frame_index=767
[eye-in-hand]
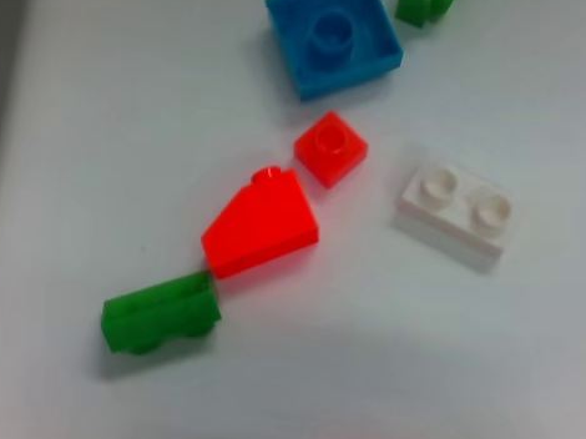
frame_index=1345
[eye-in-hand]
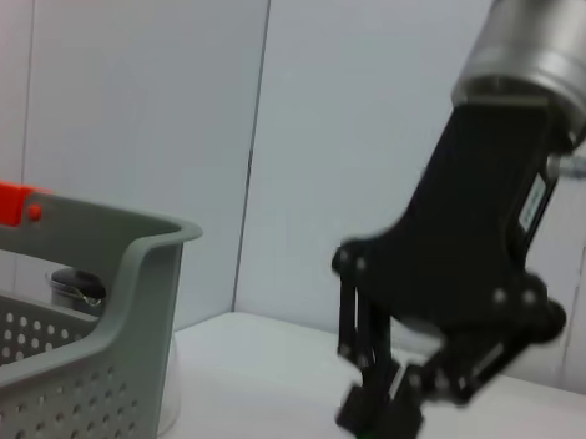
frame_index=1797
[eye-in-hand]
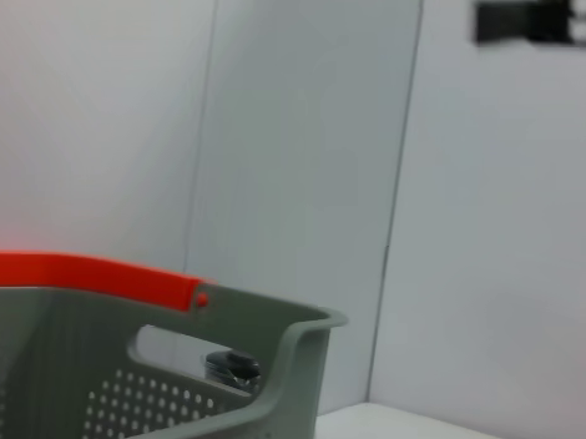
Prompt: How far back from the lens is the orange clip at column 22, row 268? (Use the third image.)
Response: roughly 51.0 cm

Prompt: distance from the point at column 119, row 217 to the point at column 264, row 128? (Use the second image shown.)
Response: roughly 55.3 cm

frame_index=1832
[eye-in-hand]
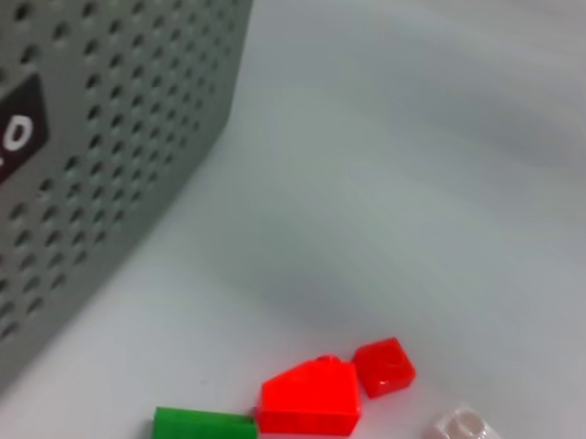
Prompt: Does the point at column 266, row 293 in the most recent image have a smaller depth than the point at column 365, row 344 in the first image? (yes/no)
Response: no

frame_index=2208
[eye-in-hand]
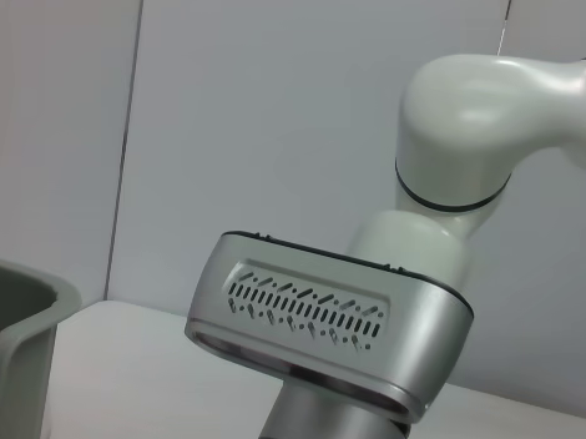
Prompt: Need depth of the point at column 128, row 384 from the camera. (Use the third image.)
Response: roughly 50.6 cm

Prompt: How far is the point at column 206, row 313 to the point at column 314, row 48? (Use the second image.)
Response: roughly 33.8 cm

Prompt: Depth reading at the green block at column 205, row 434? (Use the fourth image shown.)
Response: roughly 22.4 cm

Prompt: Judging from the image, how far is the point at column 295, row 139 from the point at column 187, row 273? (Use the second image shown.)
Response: roughly 21.1 cm

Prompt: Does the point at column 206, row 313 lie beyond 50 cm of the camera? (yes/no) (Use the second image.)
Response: yes

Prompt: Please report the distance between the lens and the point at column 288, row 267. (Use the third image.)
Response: roughly 80.2 cm

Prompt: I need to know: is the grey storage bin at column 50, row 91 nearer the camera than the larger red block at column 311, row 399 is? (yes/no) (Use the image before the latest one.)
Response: yes

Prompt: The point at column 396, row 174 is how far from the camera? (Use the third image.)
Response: roughly 98.3 cm

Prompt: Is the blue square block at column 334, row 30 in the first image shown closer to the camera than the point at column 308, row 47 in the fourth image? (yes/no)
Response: yes

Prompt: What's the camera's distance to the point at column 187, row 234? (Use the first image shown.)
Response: roughly 22.1 cm

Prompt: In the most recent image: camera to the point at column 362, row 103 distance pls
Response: roughly 82.4 cm

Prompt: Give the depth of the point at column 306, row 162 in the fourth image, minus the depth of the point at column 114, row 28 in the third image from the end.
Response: -24.3 cm

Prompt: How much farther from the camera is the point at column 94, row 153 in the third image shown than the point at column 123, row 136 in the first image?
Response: 33.4 cm

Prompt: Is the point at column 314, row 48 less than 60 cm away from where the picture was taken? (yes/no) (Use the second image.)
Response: no

